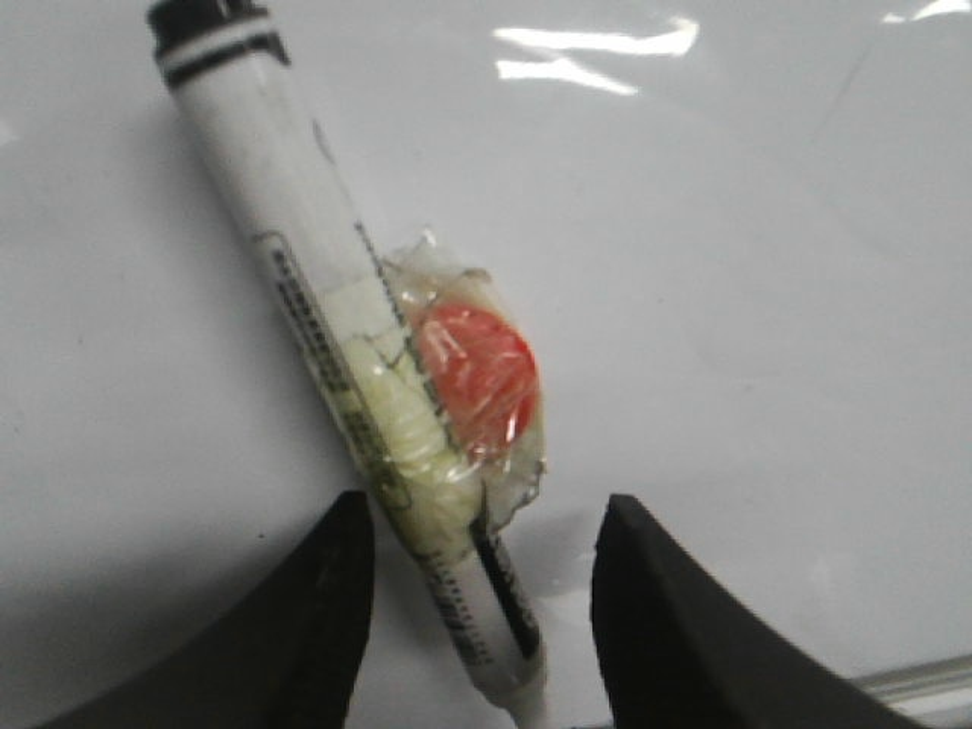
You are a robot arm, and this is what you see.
Check the distance from my fingertips to the marker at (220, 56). I need it in centimetres. Format: JSON
Answer: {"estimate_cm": 7.8}
For the black cap, what's the left/right correction for the gripper in centimetres? Format: JSON Positive means right.
Answer: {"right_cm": -3.7}
